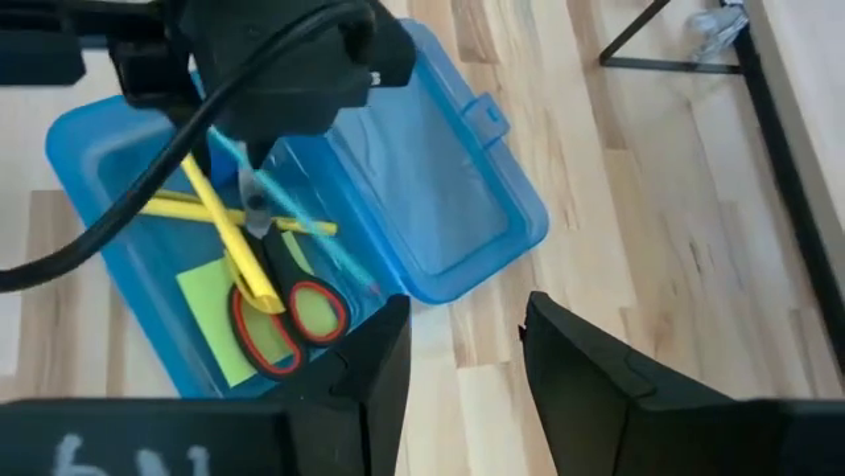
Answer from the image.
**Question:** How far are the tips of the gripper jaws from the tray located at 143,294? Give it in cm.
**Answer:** Around 24.1 cm to the tray located at 143,294.

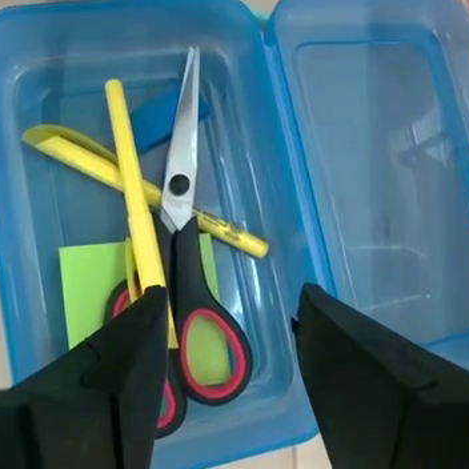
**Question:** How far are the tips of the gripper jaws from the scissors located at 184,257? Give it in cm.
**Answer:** Around 9.7 cm to the scissors located at 184,257.

